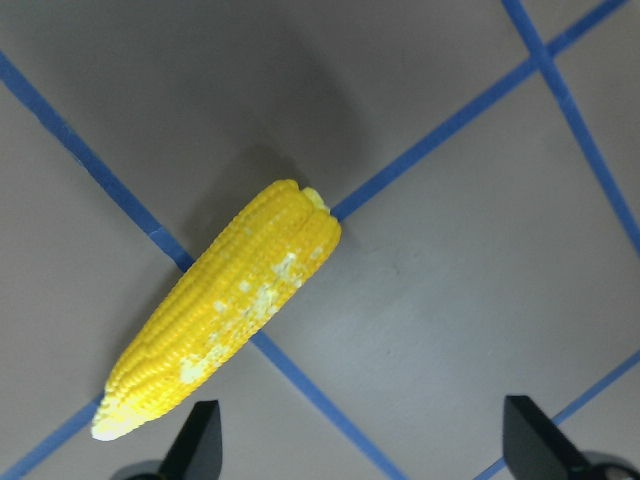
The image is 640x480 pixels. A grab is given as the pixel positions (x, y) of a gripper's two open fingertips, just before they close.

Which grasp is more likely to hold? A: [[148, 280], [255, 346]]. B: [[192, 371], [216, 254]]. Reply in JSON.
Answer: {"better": "A", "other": "too_narrow"}

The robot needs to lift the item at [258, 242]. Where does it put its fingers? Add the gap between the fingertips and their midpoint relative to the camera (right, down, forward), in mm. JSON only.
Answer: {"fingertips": [[155, 271], [250, 347]], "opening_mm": 70, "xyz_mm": [-66, 39, 262]}

